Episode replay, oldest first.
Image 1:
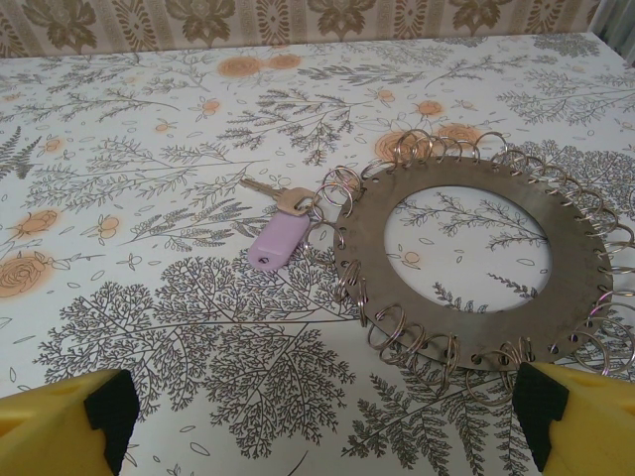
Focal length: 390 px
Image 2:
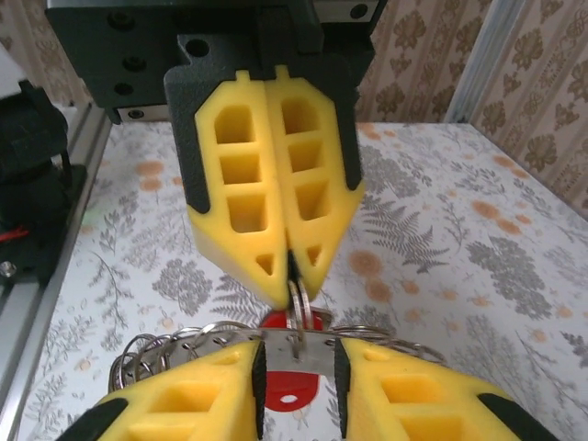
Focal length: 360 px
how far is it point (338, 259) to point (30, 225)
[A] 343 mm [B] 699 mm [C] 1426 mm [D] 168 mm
[A]
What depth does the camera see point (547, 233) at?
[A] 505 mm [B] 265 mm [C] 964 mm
[A]
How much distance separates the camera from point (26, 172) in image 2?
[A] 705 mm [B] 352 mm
[B]
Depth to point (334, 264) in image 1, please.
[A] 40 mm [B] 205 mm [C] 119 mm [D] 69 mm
[B]
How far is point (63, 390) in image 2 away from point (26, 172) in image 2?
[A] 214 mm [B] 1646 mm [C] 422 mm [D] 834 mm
[A]
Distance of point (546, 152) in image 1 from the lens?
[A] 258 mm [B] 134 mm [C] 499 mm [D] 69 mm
[A]
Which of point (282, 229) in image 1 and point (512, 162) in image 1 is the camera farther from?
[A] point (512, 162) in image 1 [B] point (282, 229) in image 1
[A]
